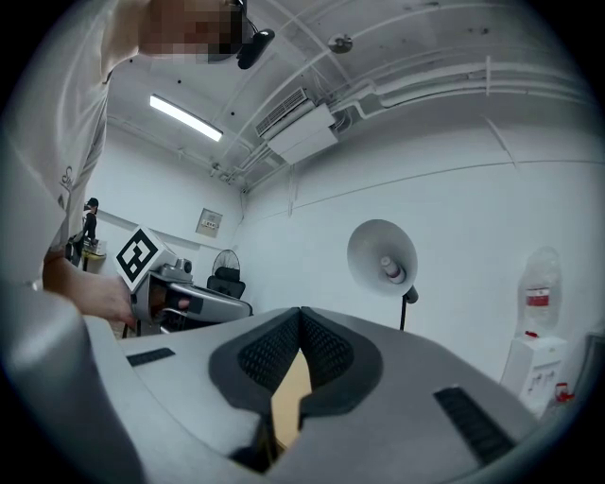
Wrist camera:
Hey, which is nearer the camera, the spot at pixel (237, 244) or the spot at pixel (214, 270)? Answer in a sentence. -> Comparing how far the spot at pixel (237, 244) and the spot at pixel (214, 270) are from the camera, the nearer is the spot at pixel (214, 270).
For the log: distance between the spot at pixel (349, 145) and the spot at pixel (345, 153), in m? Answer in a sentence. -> Between the spot at pixel (349, 145) and the spot at pixel (345, 153), the distance is 0.16 metres.
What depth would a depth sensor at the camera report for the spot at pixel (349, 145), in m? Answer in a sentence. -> The depth of the spot at pixel (349, 145) is 1.70 metres.
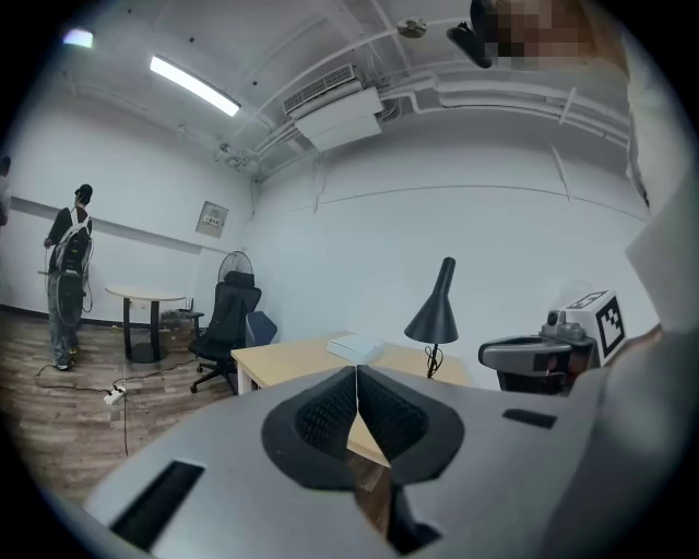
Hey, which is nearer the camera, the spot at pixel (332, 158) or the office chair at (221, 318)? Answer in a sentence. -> Comparing how far the spot at pixel (332, 158) and the office chair at (221, 318) are from the camera, the nearer is the office chair at (221, 318).
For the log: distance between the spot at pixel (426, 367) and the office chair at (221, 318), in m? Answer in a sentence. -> Between the spot at pixel (426, 367) and the office chair at (221, 318), the distance is 1.75 metres.
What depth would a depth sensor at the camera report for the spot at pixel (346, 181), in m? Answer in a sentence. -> The depth of the spot at pixel (346, 181) is 1.78 metres.
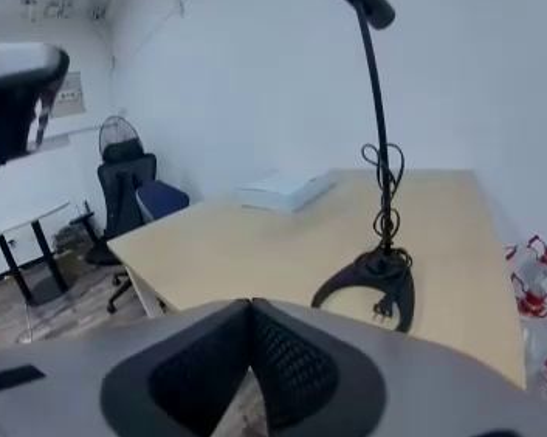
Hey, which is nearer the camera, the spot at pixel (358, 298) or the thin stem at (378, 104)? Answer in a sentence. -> Comparing how far the spot at pixel (358, 298) and the thin stem at (378, 104) are from the camera, the nearer is the thin stem at (378, 104).
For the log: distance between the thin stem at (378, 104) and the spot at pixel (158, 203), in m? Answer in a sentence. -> Between the thin stem at (378, 104) and the spot at pixel (158, 203), the distance is 1.27 metres.
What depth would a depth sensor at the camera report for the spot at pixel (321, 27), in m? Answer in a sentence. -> The depth of the spot at pixel (321, 27) is 0.88 metres.
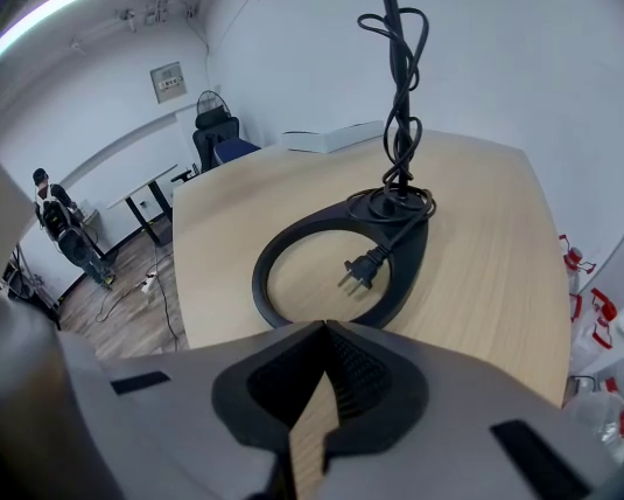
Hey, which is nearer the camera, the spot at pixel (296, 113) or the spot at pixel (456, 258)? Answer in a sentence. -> Comparing how far the spot at pixel (296, 113) and the spot at pixel (456, 258) are from the camera, the nearer is the spot at pixel (456, 258).
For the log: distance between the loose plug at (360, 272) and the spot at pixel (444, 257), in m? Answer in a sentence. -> Between the loose plug at (360, 272) and the spot at pixel (444, 257), the distance is 0.09 metres.
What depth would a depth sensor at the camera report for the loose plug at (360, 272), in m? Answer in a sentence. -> The depth of the loose plug at (360, 272) is 0.14 metres.
